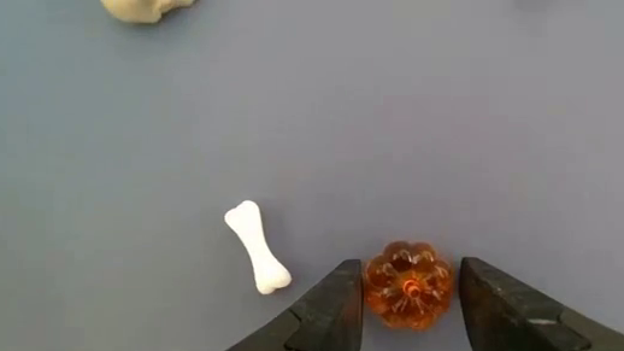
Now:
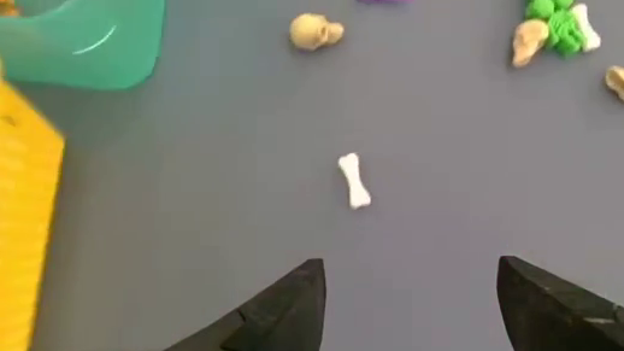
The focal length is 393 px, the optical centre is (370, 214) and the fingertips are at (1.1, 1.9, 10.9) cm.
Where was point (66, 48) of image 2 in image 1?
out of view
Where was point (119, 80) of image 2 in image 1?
out of view
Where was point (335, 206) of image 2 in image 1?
[233, 294]
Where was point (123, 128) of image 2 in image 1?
out of view
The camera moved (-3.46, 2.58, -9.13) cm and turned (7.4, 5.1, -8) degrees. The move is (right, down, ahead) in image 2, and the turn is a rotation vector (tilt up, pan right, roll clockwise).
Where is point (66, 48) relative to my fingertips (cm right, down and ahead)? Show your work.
In image 1: out of view, so can't triangulate
Estimated depth ≈ 13.3 cm
Right of the camera = (x - centre x) * depth / focal length = (66 - 370) * 13.3 / 393 = -10.3 cm
Down from the camera = (y - centre y) * depth / focal length = (48 - 214) * 13.3 / 393 = -5.6 cm
From the fingertips = (right, down, depth) - fingertips = (-10.3, -5.6, 13.3) - (1.1, 1.9, 10.9) = (-11.4, -7.5, 2.4) cm
If I closed now, would that point be between the fingertips? no
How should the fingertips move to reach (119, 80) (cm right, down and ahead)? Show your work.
In image 1: out of view, so can't triangulate
Estimated depth ≈ 17.1 cm
Right of the camera ≈ -11.1 cm
Down from the camera ≈ -5.9 cm
From the fingertips = (right, down, depth) - fingertips = (-11.1, -5.9, 17.1) - (1.1, 1.9, 10.9) = (-12.2, -7.8, 6.2) cm
If I closed now, would that point be between the fingertips? no
